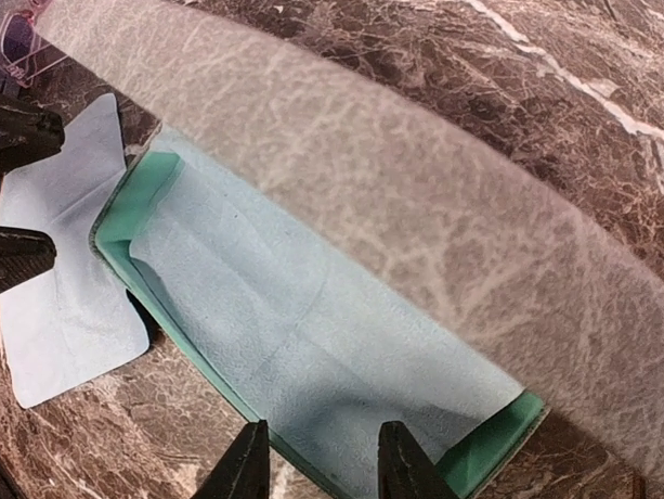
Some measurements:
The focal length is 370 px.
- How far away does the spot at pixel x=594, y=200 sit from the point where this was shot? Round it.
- ~10 cm
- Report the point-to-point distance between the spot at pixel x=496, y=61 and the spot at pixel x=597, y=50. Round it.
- ~5 cm
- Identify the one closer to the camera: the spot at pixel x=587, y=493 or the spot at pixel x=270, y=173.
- the spot at pixel x=270, y=173
